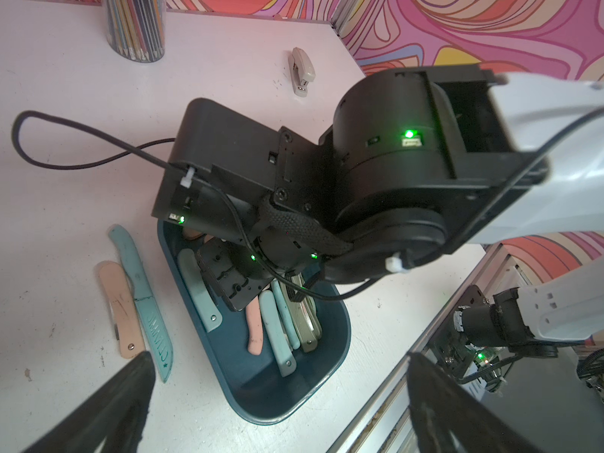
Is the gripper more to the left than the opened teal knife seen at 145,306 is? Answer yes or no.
no

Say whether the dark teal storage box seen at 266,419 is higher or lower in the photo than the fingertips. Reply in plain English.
The dark teal storage box seen at 266,419 is lower in the photo.

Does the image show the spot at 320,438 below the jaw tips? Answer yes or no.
Yes.

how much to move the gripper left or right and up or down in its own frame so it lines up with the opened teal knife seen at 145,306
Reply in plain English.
The alignment correction needed for the opened teal knife seen at 145,306 in gripper coordinates is 14.0 cm left and 10.9 cm down.

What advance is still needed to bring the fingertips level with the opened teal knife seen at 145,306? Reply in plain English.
In the pointing direction, the distance still to close between the jaws and the opened teal knife seen at 145,306 is 14.1 cm.

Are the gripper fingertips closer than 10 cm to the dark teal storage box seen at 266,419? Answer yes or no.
no

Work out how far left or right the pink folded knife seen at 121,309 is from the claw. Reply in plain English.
Centering the tool tip on the pink folded knife seen at 121,309 calls for a sideways translation of 16.1 cm left.

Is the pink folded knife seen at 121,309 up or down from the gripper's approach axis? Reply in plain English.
To aim directly at the pink folded knife seen at 121,309, the end effector must shift, in its own frame, down.

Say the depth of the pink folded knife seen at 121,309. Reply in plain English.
Along the camera's viewing axis, the pink folded knife seen at 121,309 is 26.3 cm out.

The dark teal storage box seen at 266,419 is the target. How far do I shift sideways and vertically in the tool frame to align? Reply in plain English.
The alignment correction needed for the dark teal storage box seen at 266,419 in the gripper's own frame is 0.9 cm left and 15.3 cm down.

